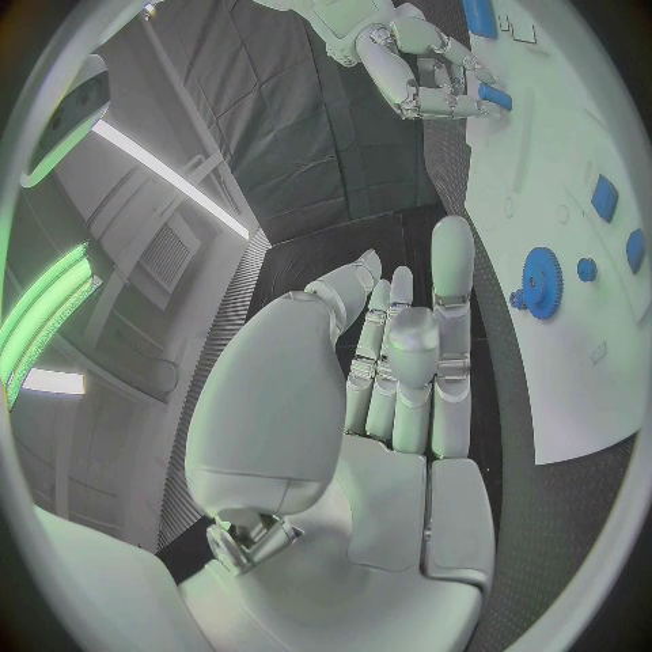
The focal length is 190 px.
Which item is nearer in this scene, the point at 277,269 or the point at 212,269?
the point at 277,269

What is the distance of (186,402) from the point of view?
1227 millimetres

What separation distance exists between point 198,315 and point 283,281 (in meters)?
1.115

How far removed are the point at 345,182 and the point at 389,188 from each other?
0.295 metres

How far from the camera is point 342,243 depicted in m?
1.228

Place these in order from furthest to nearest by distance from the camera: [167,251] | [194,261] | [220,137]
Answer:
[194,261] > [167,251] > [220,137]

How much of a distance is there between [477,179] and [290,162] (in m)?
1.152

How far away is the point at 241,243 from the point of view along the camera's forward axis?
2038 millimetres

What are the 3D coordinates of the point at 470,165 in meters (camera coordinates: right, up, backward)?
(0.256, 0.236, -0.229)

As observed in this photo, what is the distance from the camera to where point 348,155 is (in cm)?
95.8

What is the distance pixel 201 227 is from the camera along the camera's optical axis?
184.8 centimetres

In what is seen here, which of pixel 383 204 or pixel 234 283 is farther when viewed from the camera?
pixel 234 283

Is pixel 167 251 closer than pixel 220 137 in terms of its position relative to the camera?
No

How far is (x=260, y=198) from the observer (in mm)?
1217

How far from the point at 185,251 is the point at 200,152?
1.120 metres

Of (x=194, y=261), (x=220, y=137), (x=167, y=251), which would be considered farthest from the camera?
(x=194, y=261)

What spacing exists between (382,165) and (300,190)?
1.867ft

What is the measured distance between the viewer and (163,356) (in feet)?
4.703

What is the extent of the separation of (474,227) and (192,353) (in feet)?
6.875

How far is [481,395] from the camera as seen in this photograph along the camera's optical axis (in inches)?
24.80

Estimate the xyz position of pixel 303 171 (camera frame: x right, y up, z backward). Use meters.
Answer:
(-0.171, 0.824, -1.058)

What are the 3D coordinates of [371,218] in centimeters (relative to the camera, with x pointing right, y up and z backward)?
(30.5, 63.6, -123.8)

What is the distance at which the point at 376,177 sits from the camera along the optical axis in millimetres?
1038
